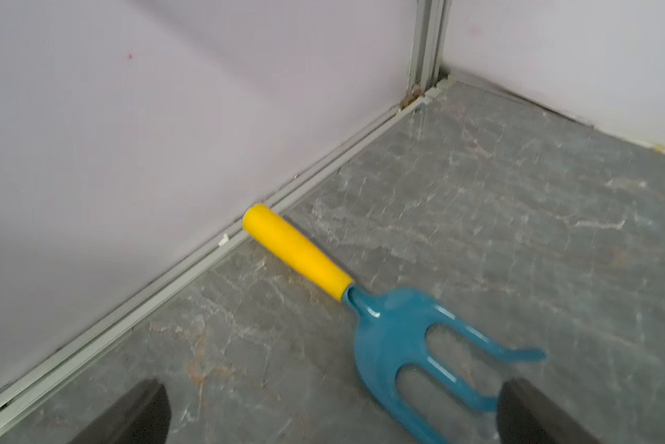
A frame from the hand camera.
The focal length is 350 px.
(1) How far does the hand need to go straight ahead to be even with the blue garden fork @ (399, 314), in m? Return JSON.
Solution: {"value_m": 0.111}
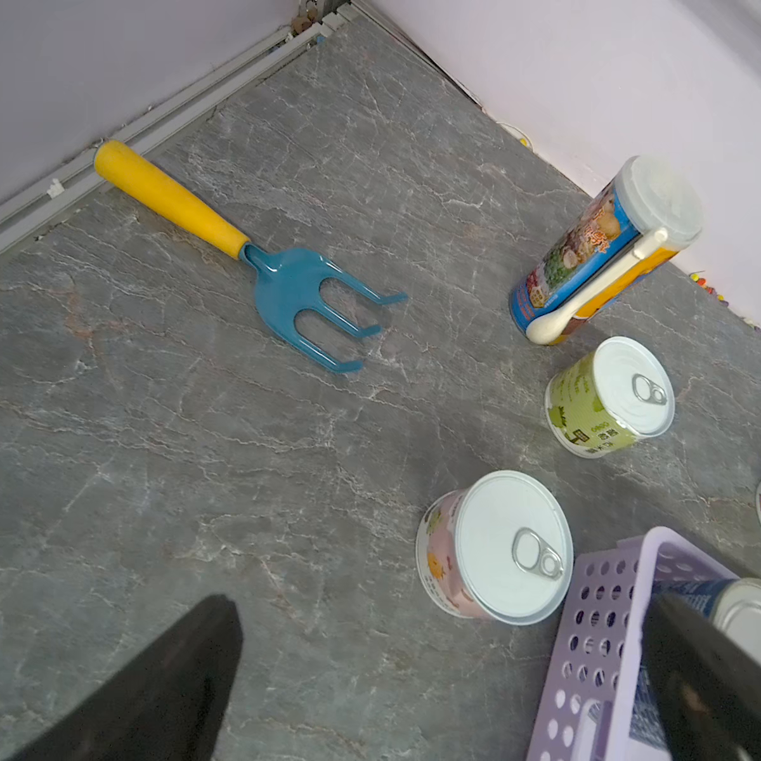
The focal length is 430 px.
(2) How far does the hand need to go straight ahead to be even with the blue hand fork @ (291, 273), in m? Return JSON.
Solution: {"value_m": 0.241}
